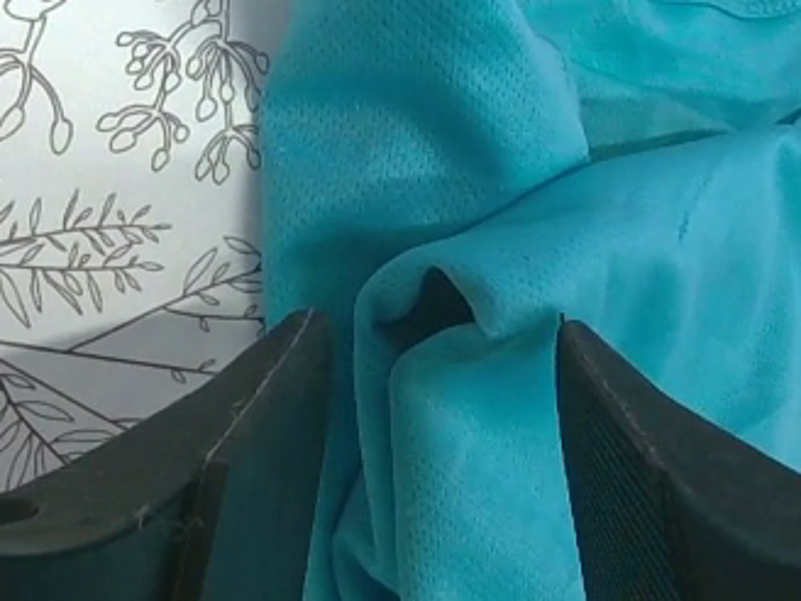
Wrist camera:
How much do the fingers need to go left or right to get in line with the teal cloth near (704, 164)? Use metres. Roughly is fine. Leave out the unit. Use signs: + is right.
0.06
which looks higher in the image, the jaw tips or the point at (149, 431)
the jaw tips
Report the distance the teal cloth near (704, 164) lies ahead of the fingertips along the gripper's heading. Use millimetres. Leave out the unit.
61
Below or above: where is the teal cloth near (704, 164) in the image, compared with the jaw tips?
above
